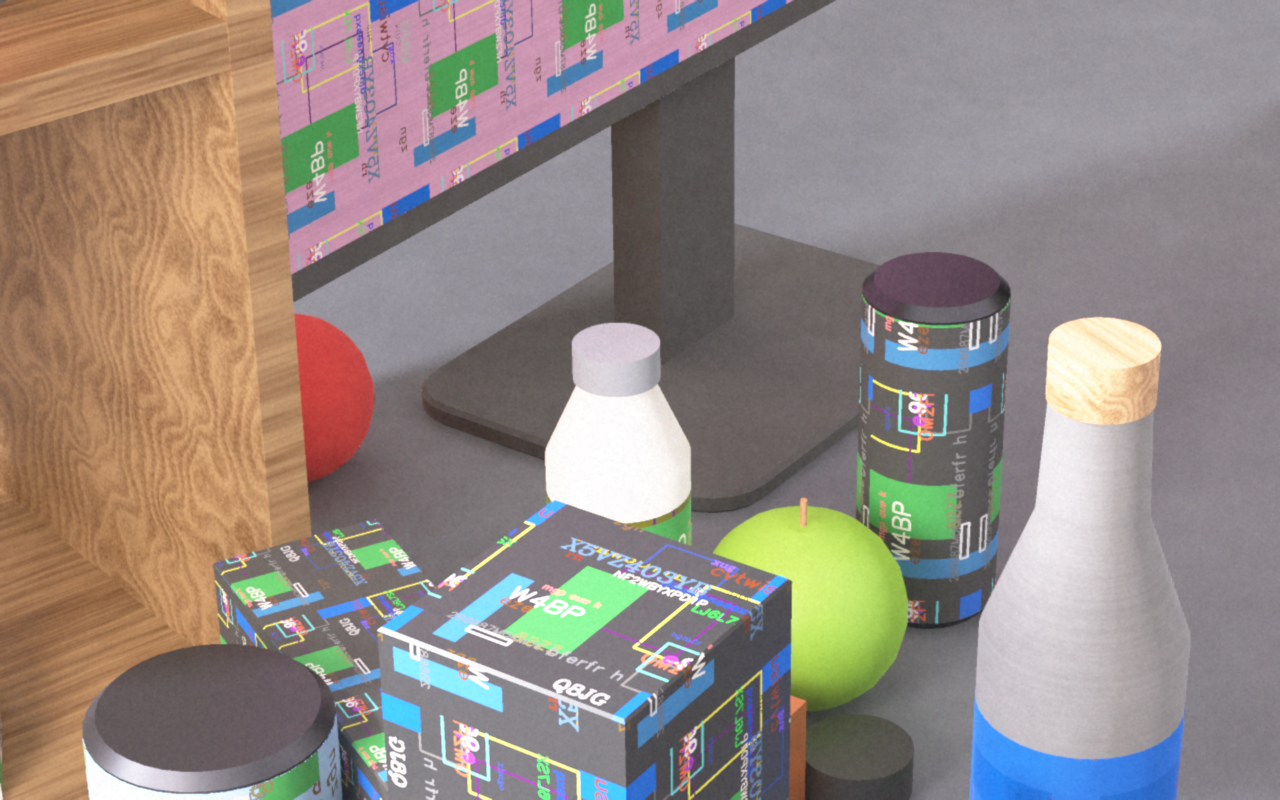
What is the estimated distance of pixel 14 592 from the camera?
1091mm

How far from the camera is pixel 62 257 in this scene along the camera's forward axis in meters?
1.042

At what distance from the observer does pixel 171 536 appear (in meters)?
1.042

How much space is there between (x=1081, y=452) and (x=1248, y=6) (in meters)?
0.912

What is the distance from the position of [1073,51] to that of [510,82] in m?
0.578

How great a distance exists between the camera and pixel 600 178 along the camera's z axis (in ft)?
4.758

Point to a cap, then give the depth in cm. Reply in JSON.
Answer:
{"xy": [858, 759], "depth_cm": 98.8}

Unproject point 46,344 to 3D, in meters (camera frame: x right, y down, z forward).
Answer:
(-0.219, -0.020, 1.078)

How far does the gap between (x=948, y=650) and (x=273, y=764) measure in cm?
32.6

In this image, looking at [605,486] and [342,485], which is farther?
[342,485]

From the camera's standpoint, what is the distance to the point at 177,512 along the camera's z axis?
1.032 m

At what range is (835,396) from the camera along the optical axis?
1.228 metres

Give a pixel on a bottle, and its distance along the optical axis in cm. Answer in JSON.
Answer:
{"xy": [1086, 597], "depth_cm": 80.5}

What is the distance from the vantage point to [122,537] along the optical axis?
1.078 meters

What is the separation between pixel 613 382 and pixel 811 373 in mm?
275

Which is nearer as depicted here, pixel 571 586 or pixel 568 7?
pixel 571 586

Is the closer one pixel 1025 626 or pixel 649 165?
pixel 1025 626

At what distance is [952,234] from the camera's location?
4.555 feet

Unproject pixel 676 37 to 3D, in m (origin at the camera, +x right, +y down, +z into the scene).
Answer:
(0.015, -0.146, 1.175)
